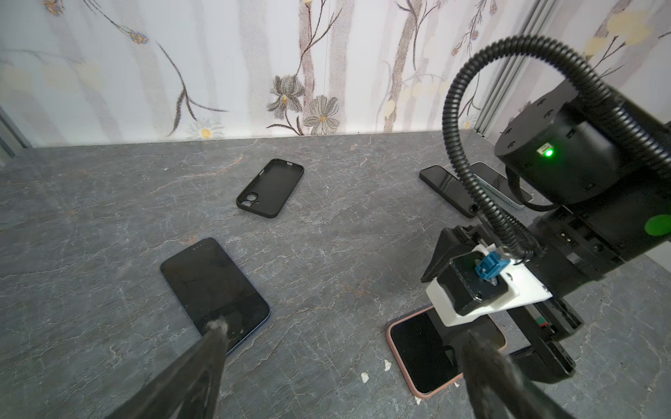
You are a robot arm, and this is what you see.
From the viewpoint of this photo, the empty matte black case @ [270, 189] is 0.437 m away.
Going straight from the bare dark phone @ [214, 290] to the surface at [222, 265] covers 0.032 m.
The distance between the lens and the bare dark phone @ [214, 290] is 0.289 m.
